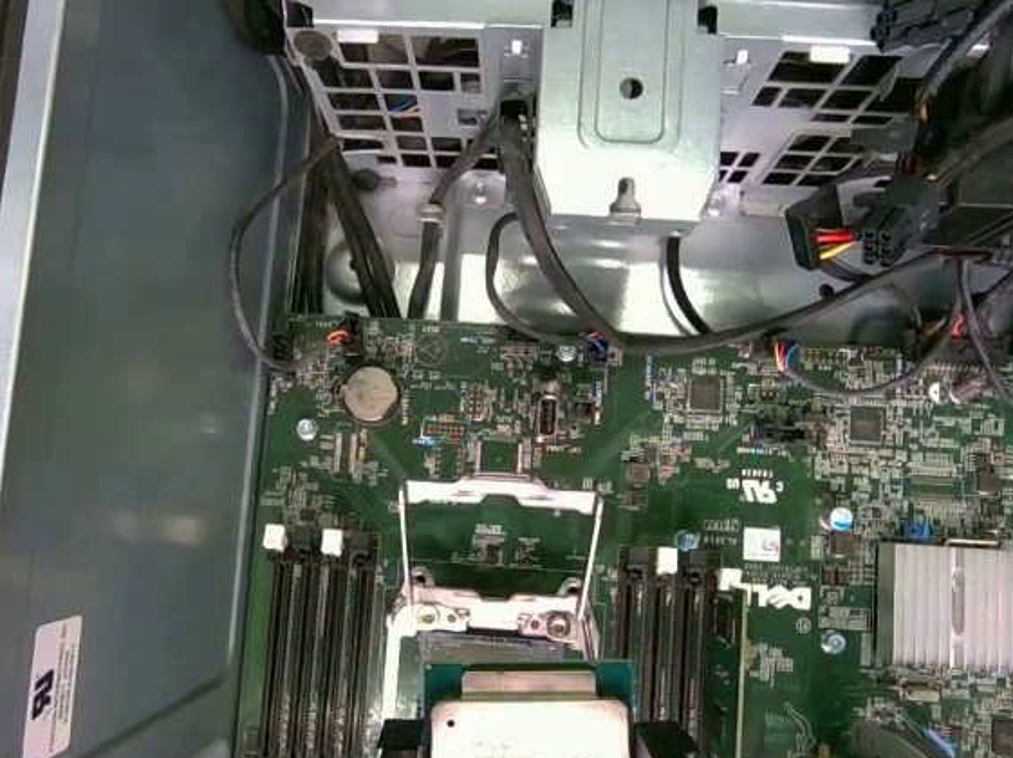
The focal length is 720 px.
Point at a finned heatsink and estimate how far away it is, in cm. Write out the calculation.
Position in the image: (948, 605)
Edge pixels: (948, 670), (954, 545)
Size in the image = √((954 − 948)² + (670 − 545)²) = 125 px
Real size ≈ 4.2 cm
Depth = focal length × real size ÷ size in the image = 720 × 4.2 ÷ 125 = 24.2 cm
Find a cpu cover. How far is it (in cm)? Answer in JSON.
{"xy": [497, 489], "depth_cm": 25.8}
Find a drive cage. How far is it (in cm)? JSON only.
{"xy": [620, 109], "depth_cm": 18.9}
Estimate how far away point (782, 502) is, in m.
0.258
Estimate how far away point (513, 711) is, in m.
0.148
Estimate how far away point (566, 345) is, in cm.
26.5
